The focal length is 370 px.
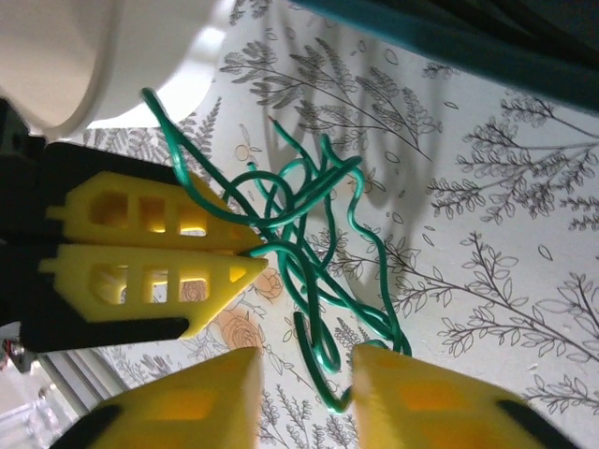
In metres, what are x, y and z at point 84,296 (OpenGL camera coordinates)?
(-0.054, -0.018, -0.090)

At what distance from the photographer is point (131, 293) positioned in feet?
0.315

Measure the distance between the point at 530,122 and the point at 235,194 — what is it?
10.1 cm

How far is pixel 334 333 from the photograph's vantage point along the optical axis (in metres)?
0.166

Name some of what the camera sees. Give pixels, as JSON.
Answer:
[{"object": "cables", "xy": [318, 235]}]

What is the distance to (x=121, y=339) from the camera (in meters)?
0.092

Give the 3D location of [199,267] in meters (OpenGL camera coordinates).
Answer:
(-0.031, -0.013, -0.110)

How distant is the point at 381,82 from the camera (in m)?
0.138

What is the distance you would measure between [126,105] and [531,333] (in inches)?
6.93

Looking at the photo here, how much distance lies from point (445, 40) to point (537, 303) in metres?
0.097

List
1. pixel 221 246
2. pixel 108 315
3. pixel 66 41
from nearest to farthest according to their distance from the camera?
pixel 108 315
pixel 221 246
pixel 66 41

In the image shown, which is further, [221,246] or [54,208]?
[221,246]

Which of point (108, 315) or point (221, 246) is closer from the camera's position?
point (108, 315)

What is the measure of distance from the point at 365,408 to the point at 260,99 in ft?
0.453

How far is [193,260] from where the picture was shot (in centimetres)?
10.9

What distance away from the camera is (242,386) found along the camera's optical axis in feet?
0.229

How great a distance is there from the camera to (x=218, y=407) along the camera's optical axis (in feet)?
0.207

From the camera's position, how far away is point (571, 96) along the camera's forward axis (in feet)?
0.188
